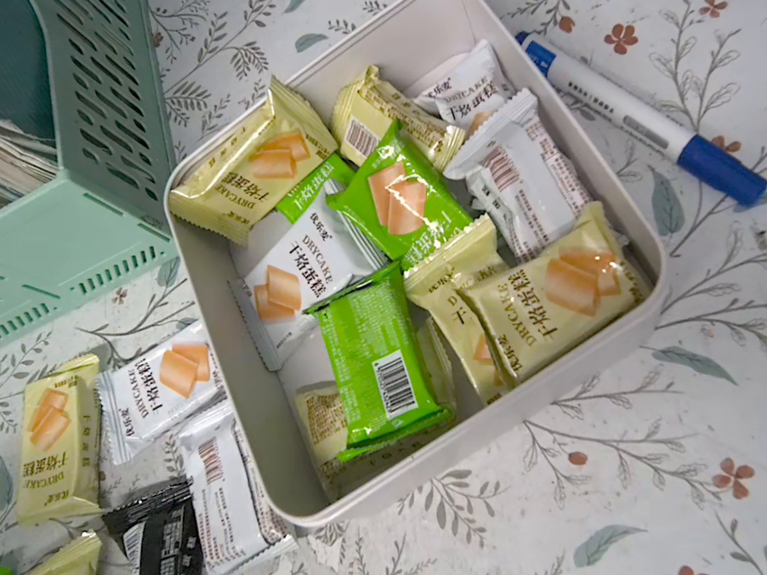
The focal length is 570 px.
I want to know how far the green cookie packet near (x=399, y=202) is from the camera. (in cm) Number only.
27.8
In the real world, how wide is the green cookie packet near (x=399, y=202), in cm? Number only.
5.4
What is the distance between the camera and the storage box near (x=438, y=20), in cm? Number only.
29.9
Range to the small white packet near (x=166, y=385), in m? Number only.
0.311
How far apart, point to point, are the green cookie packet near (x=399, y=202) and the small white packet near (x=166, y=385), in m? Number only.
0.159
